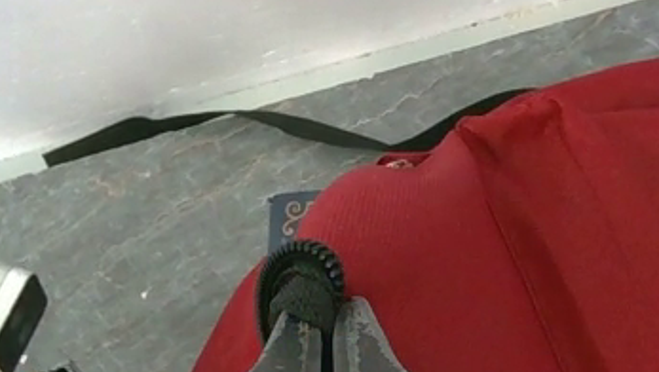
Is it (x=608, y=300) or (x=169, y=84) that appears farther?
(x=169, y=84)

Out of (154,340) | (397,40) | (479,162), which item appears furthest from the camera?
(397,40)

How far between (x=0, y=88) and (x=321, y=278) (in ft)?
1.735

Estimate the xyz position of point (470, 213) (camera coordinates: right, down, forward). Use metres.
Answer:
(0.073, 0.015, 0.427)

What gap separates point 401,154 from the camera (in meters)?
0.527

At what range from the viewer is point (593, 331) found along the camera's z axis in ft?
1.241

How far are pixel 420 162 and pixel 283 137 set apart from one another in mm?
109

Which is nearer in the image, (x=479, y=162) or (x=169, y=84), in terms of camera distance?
(x=479, y=162)

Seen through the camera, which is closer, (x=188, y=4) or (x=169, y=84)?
(x=188, y=4)

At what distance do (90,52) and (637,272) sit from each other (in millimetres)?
389

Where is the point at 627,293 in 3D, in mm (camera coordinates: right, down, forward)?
(139, 50, 379)

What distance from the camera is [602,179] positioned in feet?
1.334

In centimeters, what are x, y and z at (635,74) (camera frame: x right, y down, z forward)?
(16.8, -6.1, 45.1)

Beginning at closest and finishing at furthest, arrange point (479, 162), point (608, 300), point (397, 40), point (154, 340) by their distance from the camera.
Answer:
point (608, 300) < point (479, 162) < point (154, 340) < point (397, 40)

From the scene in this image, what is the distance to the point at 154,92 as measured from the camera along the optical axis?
2.027 ft

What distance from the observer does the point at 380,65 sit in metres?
0.579

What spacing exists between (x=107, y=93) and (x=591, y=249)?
0.380 m

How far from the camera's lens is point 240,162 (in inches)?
22.81

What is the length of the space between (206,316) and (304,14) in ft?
0.697

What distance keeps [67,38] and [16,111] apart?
0.093 meters

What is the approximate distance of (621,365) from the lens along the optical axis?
36.6cm

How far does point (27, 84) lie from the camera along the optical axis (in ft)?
1.961

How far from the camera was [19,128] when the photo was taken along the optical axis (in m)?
0.640
